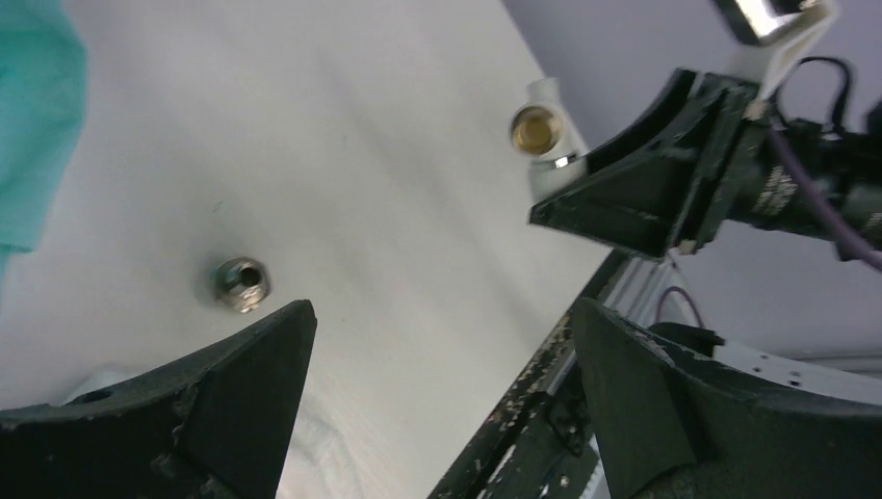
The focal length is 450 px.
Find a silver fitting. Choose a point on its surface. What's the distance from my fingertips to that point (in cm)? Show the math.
Where the fingertips would meet: at (442, 307), depth ≈ 14.9 cm
Silver fitting: at (240, 276), depth ≈ 30.4 cm
Ahead = object depth - fingertip depth = 30.4 - 14.9 = 15.5 cm
Right of the fingertips ≈ -13.9 cm
Down from the fingertips ≈ -0.2 cm
Straight-line distance = √(ahead² + right² + down²) = √(15.5² + (-13.9)² + (-0.2)²) = 20.8 cm
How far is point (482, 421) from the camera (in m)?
0.45
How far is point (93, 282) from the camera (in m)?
0.29
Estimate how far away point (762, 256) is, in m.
0.66
